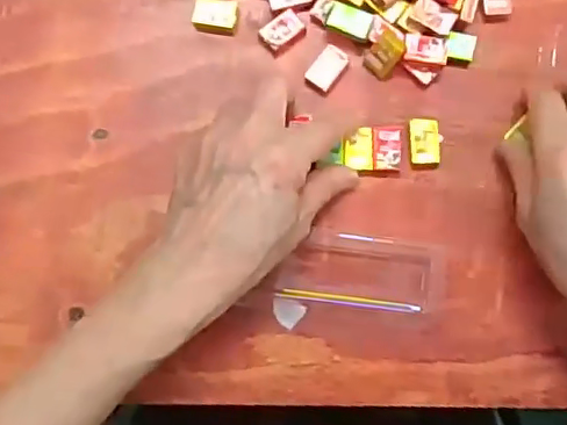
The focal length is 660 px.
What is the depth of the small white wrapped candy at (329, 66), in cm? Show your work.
Opposite edges: (341, 49), (313, 88)
Real span ≈ 2.9 cm
Apparent span = √((341 - 313)² + (88 - 49)²) = 48 px
Depth = focal length · real span / apparent span = 660 · 2.9 / 48 = 39.9 cm
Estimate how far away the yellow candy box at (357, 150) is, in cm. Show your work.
Opposite edges: (360, 127), (361, 173)
Real span ≈ 2.7 cm
Apparent span = √((361 - 360)² + (173 - 127)²) = 46 px
Depth = focal length · real span / apparent span = 660 · 2.7 / 46 = 38.7 cm
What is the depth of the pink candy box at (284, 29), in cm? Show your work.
Opposite edges: (264, 46), (300, 16)
Real span ≈ 2.8 cm
Apparent span = √((300 - 264)² + (46 - 16)²) = 47 px
Depth = focal length · real span / apparent span = 660 · 2.8 / 47 = 39.3 cm
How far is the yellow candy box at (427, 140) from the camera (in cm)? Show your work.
Opposite edges: (425, 118), (425, 168)
Real span ≈ 2.9 cm
Apparent span = 168 - 118 = 50 px
Depth = focal length · real span / apparent span = 660 · 2.9 / 50 = 38.3 cm
